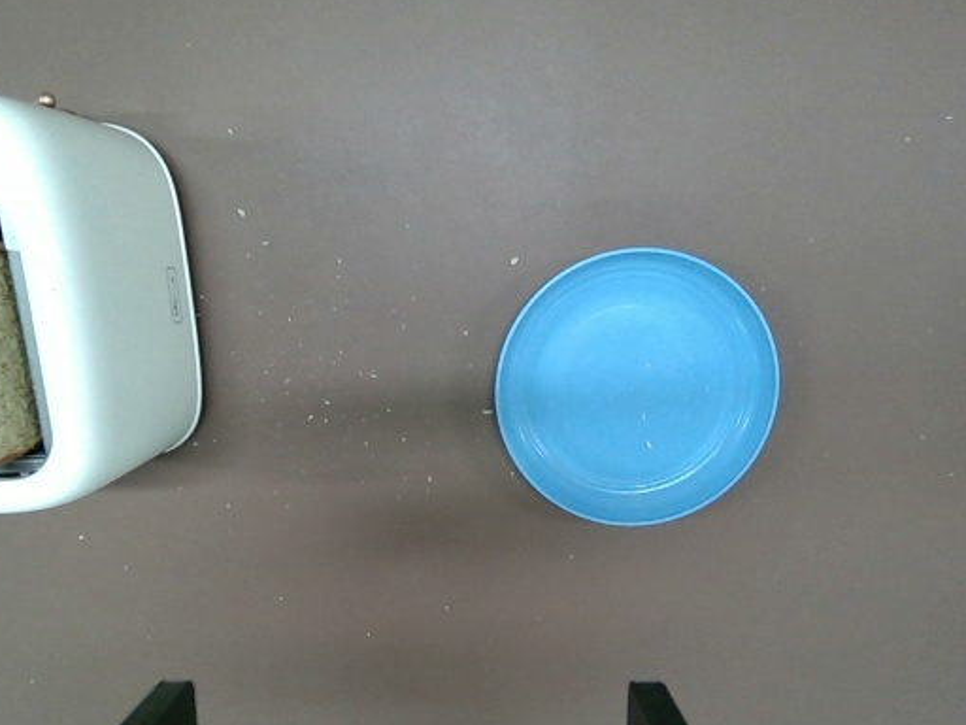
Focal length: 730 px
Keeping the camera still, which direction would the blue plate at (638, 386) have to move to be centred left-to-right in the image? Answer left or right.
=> Left
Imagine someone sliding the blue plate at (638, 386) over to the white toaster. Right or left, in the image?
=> Left
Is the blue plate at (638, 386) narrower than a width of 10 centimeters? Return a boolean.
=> False
